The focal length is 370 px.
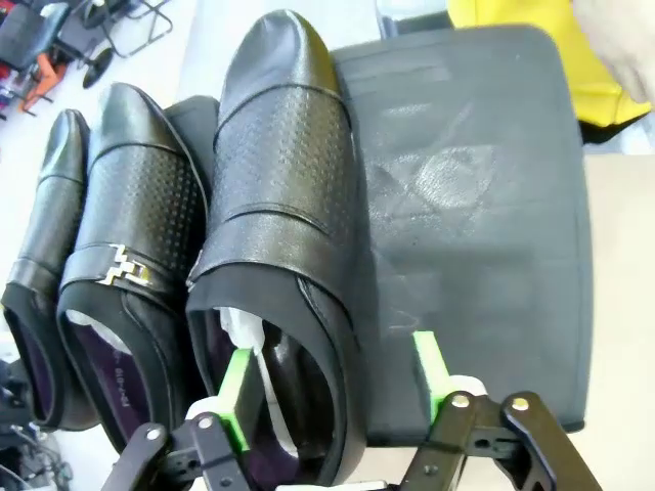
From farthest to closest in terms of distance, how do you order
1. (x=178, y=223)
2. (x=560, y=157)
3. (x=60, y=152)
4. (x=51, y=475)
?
(x=51, y=475)
(x=60, y=152)
(x=178, y=223)
(x=560, y=157)

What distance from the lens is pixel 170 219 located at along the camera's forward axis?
0.205 metres

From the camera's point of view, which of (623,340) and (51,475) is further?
(51,475)

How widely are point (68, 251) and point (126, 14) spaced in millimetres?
2979

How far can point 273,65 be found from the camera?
0.182m

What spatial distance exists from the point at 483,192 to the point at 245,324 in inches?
5.55

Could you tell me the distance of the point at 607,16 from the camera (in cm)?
16.9

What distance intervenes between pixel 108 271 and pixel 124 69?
2.503 metres

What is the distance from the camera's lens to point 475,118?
0.188 meters

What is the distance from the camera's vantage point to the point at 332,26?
1486mm

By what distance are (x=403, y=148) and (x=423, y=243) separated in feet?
0.180

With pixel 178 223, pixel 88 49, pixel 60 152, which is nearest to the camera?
pixel 178 223

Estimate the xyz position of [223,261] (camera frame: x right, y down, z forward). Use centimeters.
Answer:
(-4.1, 0.4, 13.8)

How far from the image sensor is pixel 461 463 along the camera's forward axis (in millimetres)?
76

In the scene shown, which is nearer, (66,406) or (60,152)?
(66,406)

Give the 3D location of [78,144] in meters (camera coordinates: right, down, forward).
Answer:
(-0.209, -0.088, 0.250)

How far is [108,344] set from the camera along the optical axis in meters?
0.213

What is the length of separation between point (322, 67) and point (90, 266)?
0.164 metres

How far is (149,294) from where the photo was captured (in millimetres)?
176

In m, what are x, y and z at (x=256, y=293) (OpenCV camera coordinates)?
(-0.026, 0.015, 0.131)

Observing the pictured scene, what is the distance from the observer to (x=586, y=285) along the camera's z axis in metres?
0.176

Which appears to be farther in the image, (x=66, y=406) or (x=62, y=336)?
(x=66, y=406)

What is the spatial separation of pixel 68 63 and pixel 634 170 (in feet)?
11.912
